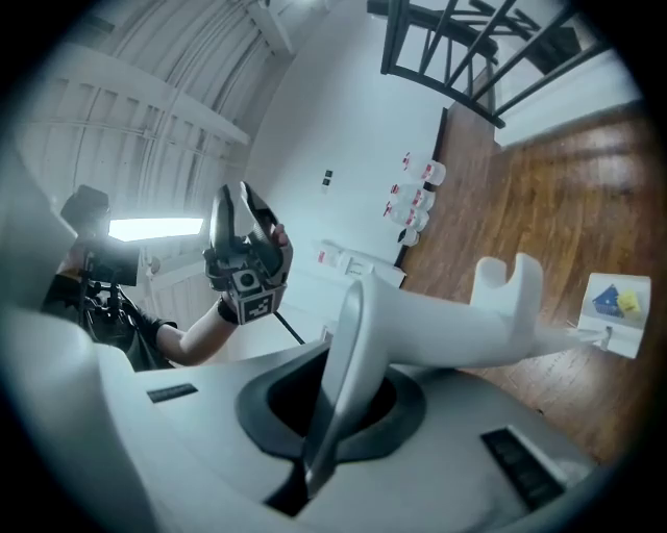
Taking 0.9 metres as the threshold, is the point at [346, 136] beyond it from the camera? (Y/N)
Y.
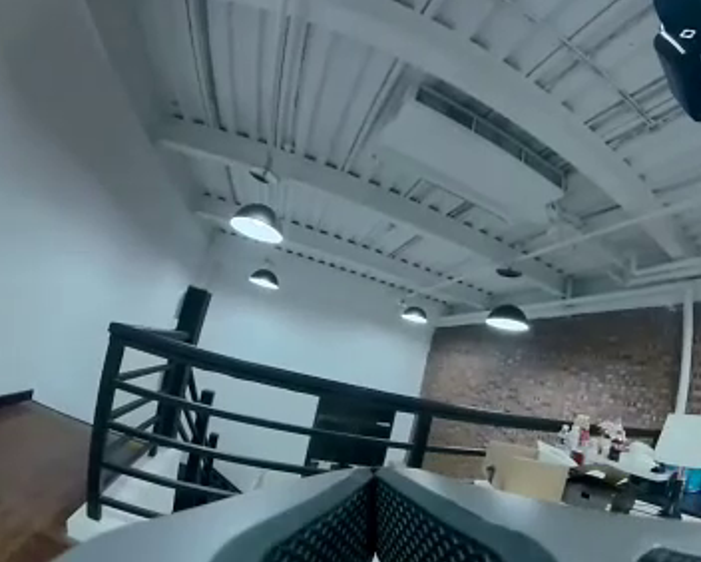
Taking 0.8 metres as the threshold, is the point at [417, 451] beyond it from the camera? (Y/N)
Y.
